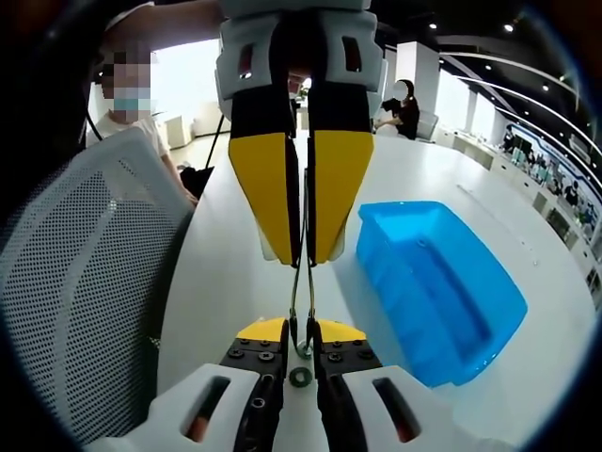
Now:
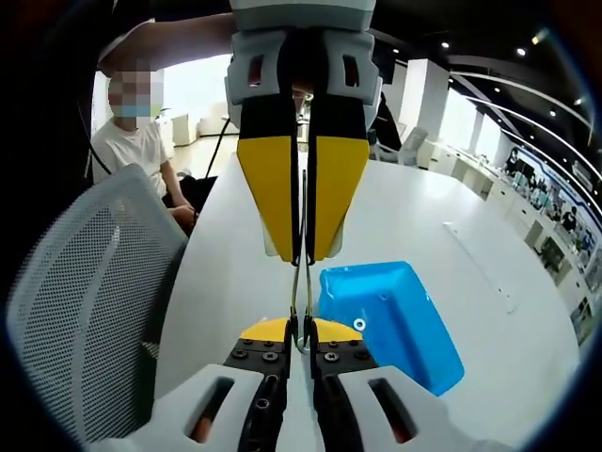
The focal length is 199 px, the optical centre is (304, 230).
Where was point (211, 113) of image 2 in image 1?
[204, 112]
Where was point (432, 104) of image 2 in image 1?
[424, 86]
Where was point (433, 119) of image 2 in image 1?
[427, 100]
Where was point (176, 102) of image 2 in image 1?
[169, 104]
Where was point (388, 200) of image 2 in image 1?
[400, 164]
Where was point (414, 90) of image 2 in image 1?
[405, 73]
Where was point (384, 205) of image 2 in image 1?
[397, 168]
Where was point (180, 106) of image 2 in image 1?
[172, 109]
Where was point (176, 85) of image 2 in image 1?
[166, 88]
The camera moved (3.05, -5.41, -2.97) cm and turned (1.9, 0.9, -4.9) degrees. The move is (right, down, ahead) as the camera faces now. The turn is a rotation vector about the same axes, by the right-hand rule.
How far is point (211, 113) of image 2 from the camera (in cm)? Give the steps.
In image 1: (204, 112)
Lens distortion: too large to triangulate
Depth ~ 338.8 cm
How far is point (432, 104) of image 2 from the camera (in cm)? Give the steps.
In image 1: (424, 86)
Lens distortion: too large to triangulate
Depth ~ 272.2 cm
